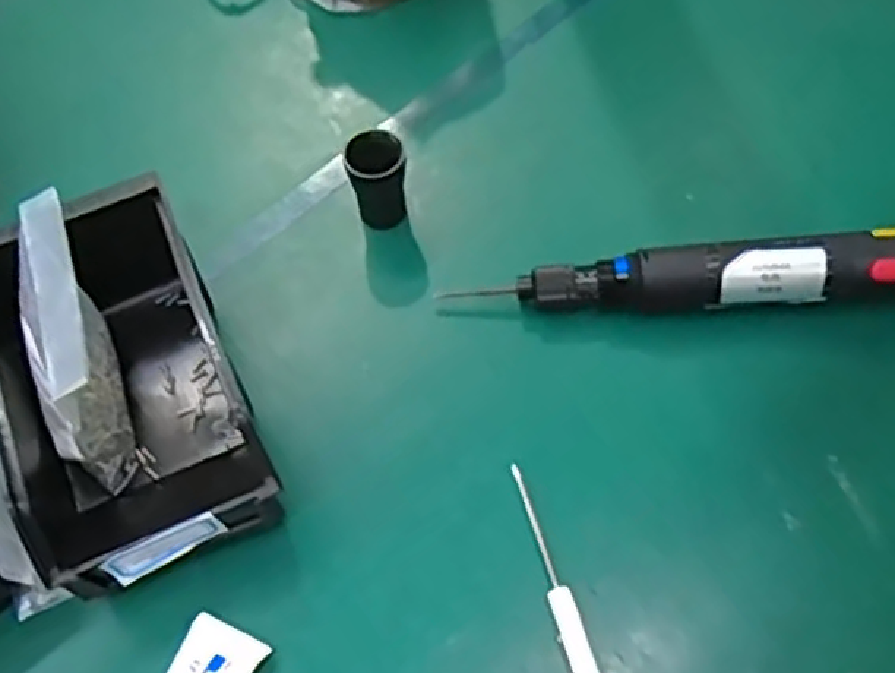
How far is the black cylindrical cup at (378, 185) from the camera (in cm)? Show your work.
Opposite edges: (365, 131), (397, 226)
True span ≈ 5.5 cm
Span in the image = √((397 - 365)² + (226 - 131)²) = 100 px
Focal length ≈ 920 px
Distance = focal length · true span / span in the image = 920 · 5.5 / 100 = 50.6 cm
